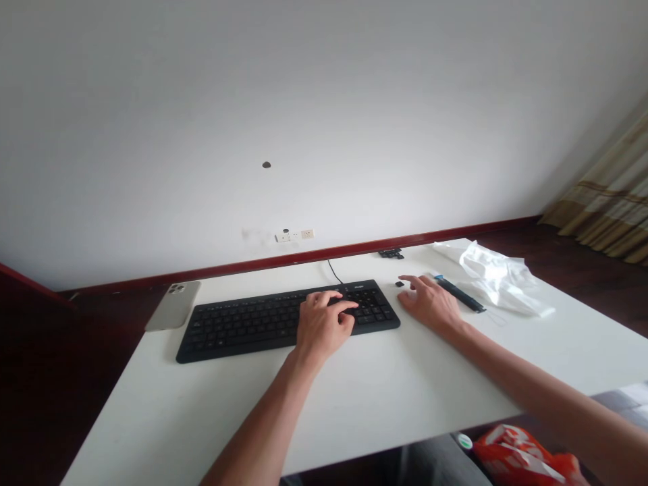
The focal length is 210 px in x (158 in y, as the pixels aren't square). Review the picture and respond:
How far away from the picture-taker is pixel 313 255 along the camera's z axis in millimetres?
1659

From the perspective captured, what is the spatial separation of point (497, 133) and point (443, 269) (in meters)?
1.324

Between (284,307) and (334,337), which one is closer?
(334,337)

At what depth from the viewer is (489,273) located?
1.722 feet

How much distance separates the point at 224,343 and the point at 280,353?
0.115 m

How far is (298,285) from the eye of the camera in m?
0.536

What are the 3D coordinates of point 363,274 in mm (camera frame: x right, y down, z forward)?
(103, 108, 554)

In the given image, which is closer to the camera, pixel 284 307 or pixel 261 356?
pixel 261 356

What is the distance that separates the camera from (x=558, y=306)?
0.437 meters

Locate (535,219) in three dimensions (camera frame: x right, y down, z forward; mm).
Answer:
(1922, -278, 1987)

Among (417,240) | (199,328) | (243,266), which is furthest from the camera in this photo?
(417,240)

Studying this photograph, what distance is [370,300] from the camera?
46.7cm

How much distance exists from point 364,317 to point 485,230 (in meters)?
2.097

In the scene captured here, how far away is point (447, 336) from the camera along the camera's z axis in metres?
0.377

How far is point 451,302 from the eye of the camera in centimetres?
41.6

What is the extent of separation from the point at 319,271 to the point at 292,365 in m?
0.301

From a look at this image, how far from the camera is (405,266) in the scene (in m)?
0.576

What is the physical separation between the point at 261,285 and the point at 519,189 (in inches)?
72.99

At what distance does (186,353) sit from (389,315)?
0.402 m

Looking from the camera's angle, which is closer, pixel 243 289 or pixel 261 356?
pixel 261 356

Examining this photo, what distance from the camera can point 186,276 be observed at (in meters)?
1.595

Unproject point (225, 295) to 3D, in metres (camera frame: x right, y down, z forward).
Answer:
(-0.256, 0.179, 0.534)

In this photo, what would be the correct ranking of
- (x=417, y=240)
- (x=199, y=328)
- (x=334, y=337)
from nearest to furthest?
1. (x=334, y=337)
2. (x=199, y=328)
3. (x=417, y=240)
